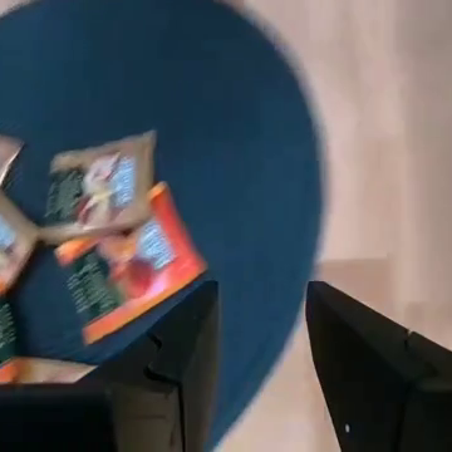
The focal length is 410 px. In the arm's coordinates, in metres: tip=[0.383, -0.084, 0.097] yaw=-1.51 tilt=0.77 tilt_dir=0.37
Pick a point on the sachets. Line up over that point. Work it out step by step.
Sachets: at (0, 239)
Spot straight below the gripper: (312, 335)
Gap right in the image ≈ -0.194 m
Gap up in the image ≈ 0.064 m
Image right, in the arm's axes = (cos(yaw), sin(yaw)) = (cos(-1.51), sin(-1.51)) = (0.061, -0.998)
Image up, in the arm's axes = (-sin(yaw), cos(yaw)) = (0.998, 0.061)
Move = gap right × image right + gap up × image up = -0.194 × (0.061, -0.998) + 0.064 × (0.998, 0.061) = (0.052, 0.198) m
Goal = tip + move = (0.383, -0.084) + (0.052, 0.198) = (0.435, 0.114) m
Distance to move = √(0.052² + 0.198²) = 0.205 m
Lined up before the move (within 0.02 m)? 0.205 ≥ 0.02, so no
